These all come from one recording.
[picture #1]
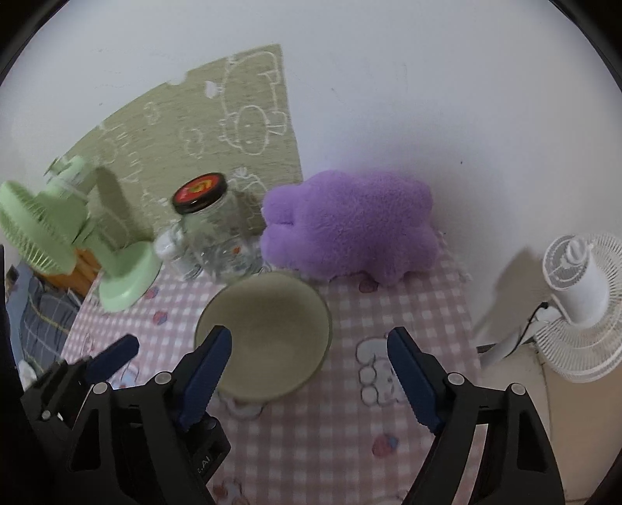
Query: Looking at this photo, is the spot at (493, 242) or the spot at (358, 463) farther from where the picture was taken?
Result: The farther one is the spot at (493, 242).
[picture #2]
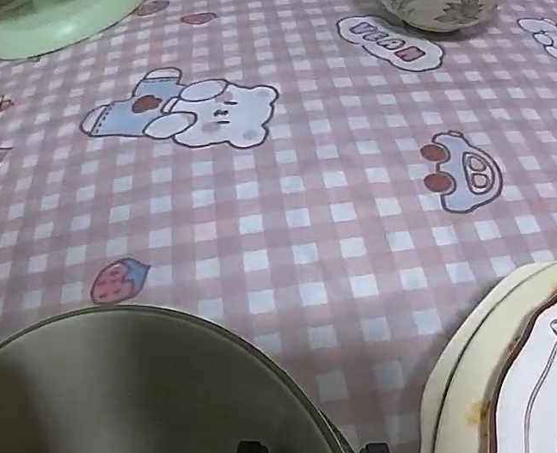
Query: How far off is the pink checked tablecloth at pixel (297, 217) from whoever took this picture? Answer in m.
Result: Roughly 0.278 meters.
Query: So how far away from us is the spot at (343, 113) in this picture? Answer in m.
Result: Close to 0.334 meters.
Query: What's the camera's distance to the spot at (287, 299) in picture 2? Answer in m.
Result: 0.245 meters, roughly.
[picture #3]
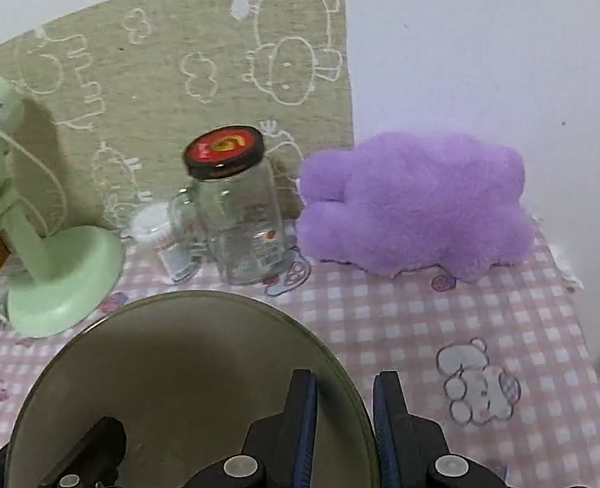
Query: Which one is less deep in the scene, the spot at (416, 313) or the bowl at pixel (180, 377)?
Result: Pretty sure it's the bowl at pixel (180, 377).
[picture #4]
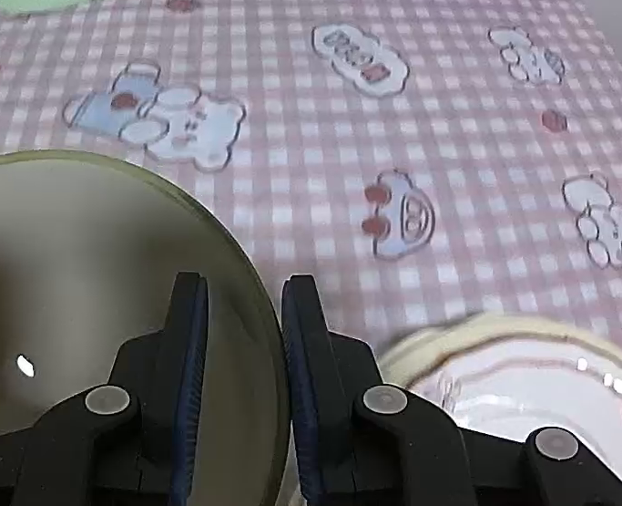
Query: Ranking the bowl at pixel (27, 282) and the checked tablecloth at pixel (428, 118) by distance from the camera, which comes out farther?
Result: I think the checked tablecloth.
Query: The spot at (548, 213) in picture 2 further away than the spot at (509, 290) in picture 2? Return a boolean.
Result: True
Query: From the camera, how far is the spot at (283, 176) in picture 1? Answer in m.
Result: Roughly 0.317 meters from the viewpoint.
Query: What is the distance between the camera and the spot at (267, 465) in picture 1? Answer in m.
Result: Its depth is about 0.170 meters.
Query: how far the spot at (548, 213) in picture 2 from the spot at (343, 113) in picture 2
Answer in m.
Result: 0.141 meters or so.
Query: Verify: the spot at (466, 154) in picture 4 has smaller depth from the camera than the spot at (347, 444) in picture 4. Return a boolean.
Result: False
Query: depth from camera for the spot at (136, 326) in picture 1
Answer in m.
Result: The depth is 0.299 meters.
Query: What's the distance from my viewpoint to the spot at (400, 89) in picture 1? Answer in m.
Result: It's roughly 0.208 meters from the lens.
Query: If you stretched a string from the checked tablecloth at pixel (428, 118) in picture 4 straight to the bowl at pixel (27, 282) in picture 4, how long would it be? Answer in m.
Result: Just about 0.326 meters.
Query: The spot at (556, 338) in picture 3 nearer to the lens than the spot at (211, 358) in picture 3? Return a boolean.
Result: False
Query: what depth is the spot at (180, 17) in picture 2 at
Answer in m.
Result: Looks like 0.448 meters.
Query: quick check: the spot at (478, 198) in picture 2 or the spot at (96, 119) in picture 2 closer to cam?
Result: The spot at (478, 198) in picture 2, it seems.
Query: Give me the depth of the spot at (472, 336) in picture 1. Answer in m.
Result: Approximately 0.221 meters.
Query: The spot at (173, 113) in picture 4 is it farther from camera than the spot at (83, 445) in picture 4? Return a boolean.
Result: True
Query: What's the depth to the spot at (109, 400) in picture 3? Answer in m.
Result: It's roughly 0.136 meters from the lens.
